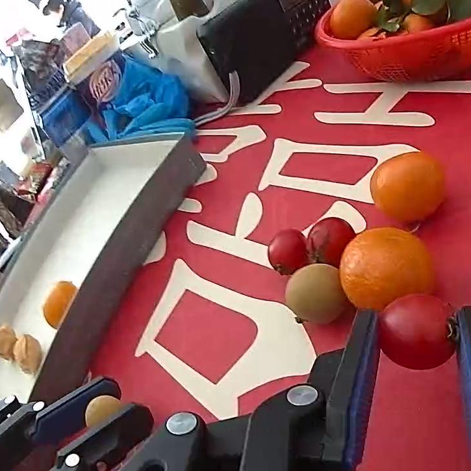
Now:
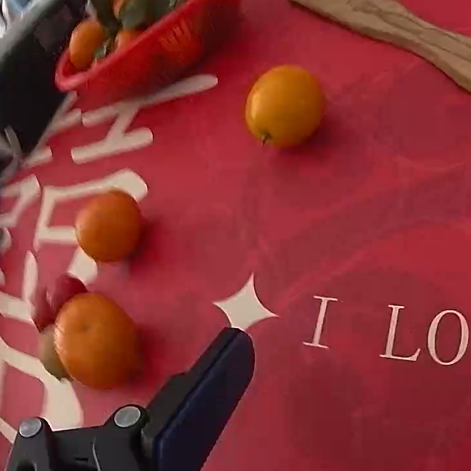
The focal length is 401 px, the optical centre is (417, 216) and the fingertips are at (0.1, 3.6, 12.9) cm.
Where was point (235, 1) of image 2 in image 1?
out of view
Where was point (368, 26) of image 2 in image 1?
out of view
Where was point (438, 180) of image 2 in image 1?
out of view
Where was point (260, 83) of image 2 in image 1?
out of view
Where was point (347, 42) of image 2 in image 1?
out of view
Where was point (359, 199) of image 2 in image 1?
out of view
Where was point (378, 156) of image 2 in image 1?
out of view
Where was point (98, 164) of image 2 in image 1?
[358, 130]
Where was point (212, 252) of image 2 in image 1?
out of view
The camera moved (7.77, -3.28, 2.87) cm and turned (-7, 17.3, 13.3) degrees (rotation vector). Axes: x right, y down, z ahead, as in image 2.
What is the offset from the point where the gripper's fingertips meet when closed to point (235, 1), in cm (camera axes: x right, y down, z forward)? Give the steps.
Match in image 1: out of view, so can't triangulate
Depth ≈ 21.9 cm
Right of the camera ≈ -12.1 cm
Down from the camera ≈ -14.3 cm
From the fingertips = (right, down, depth) - fingertips = (-12.1, -14.3, 21.9) - (0.1, 3.6, 12.9) = (-12.2, -17.9, 9.0) cm
Between the fingers? no
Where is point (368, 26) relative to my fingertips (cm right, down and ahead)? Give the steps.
Match in image 1: out of view, so can't triangulate
Depth ≈ 19.9 cm
Right of the camera ≈ -2.7 cm
Down from the camera ≈ -10.3 cm
From the fingertips = (right, down, depth) - fingertips = (-2.7, -10.3, 19.9) - (0.1, 3.6, 12.9) = (-2.8, -13.9, 7.0) cm
Between the fingers? no
